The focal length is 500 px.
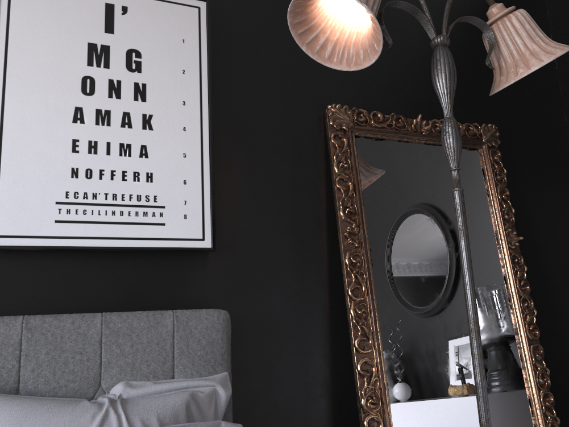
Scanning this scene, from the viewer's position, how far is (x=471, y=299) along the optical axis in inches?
61.0

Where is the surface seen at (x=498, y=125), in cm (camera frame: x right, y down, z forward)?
(114, -47, 271)

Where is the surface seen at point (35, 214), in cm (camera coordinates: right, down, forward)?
(-85, 0, 172)

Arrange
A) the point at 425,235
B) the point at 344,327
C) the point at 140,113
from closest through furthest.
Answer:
the point at 140,113 < the point at 344,327 < the point at 425,235

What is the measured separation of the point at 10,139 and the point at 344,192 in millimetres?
1294

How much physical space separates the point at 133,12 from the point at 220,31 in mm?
371

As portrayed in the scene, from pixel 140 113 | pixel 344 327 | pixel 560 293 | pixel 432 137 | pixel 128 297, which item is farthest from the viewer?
pixel 560 293

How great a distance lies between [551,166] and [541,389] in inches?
48.5

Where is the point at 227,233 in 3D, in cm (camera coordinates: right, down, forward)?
(-23, 8, 201)

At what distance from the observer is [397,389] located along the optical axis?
78.6 inches

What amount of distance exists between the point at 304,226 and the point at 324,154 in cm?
35

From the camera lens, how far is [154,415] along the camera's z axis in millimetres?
1454

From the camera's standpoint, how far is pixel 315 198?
2.20 meters

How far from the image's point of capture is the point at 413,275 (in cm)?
219

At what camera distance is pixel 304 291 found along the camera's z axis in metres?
2.08

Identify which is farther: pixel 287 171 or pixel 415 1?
pixel 415 1

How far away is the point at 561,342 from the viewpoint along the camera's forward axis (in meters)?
2.55

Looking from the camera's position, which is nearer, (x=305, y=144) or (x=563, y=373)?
(x=305, y=144)

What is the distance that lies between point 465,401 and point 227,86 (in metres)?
1.66

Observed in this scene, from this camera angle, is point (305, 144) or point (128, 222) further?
point (305, 144)

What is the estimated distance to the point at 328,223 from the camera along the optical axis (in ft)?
7.20

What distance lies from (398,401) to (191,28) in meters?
1.73

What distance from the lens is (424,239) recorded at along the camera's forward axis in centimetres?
227
